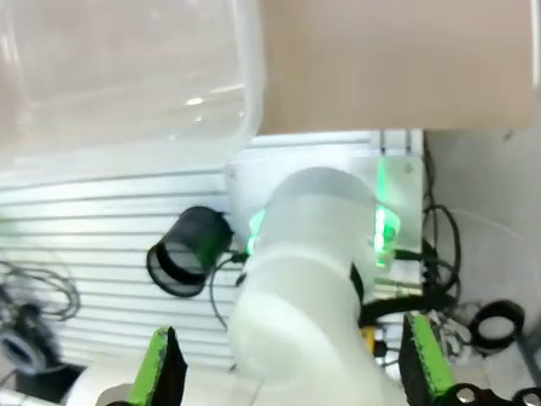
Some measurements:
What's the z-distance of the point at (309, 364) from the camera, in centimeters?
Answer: about 28.3 cm
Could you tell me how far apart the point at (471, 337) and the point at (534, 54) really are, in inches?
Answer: about 56.5 in
